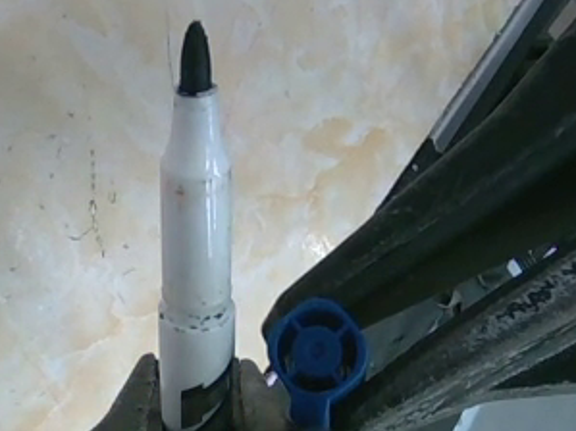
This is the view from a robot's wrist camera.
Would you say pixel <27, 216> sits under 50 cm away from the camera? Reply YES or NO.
YES
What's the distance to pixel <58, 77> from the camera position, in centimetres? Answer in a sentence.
Pixel <58, 77> is at a depth of 21.4 cm.
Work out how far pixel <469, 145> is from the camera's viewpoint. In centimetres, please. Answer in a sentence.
The range from the camera to pixel <469, 145> is 10.0 cm.
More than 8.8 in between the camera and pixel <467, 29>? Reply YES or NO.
YES
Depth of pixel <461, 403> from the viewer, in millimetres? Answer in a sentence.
The z-distance from the camera to pixel <461, 403> is 110 mm.
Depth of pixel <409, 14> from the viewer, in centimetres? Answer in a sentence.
Pixel <409, 14> appears at a camera distance of 33.8 cm.
